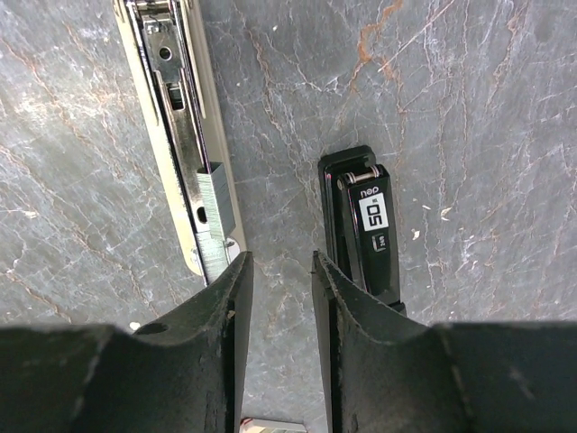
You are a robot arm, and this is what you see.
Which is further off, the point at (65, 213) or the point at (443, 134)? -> point at (443, 134)
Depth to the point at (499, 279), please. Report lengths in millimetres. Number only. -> 310
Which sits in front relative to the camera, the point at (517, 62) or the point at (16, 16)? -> point at (16, 16)
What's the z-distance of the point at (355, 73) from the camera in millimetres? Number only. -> 175
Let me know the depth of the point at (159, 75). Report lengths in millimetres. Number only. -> 131
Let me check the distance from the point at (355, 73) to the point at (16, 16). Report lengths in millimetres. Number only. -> 143
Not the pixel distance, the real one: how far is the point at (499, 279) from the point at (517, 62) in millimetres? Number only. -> 192
